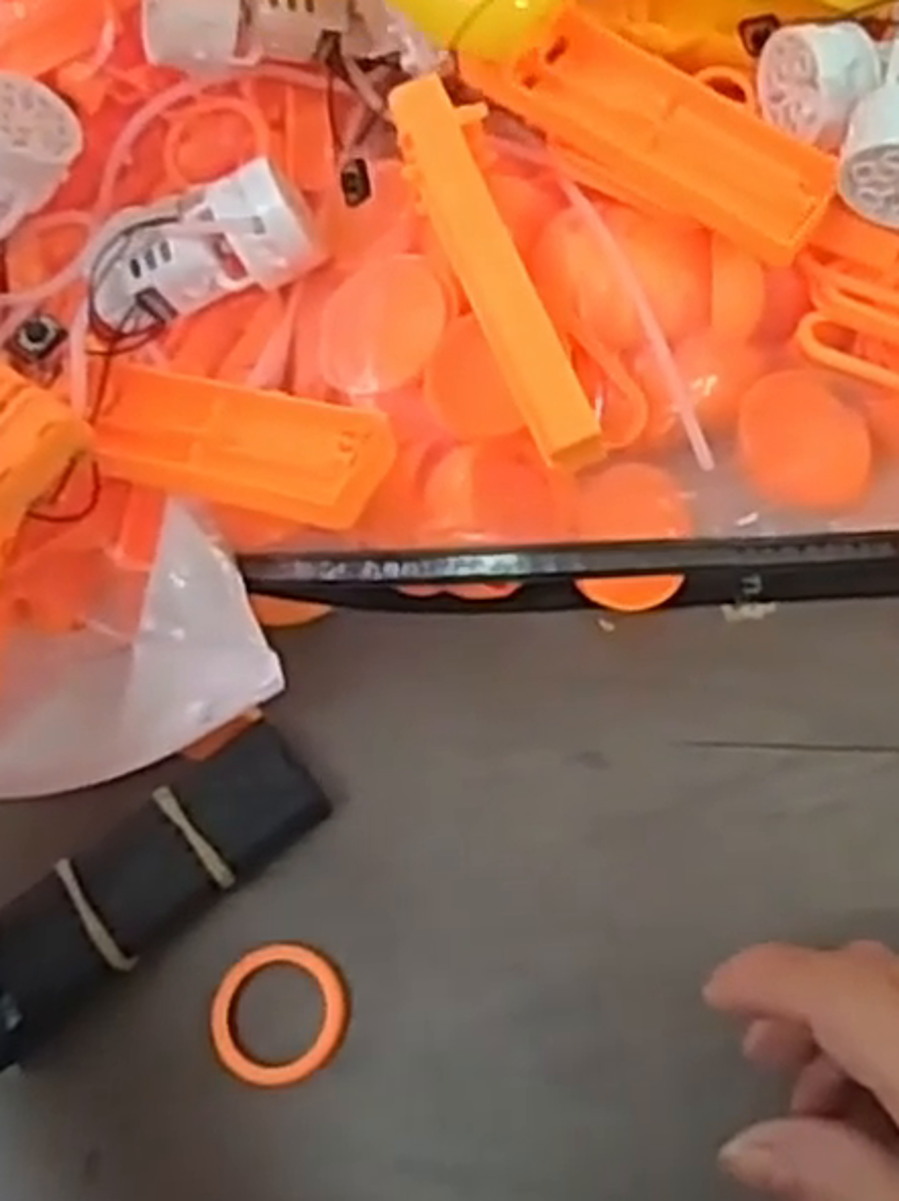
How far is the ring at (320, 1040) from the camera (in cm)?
36.7
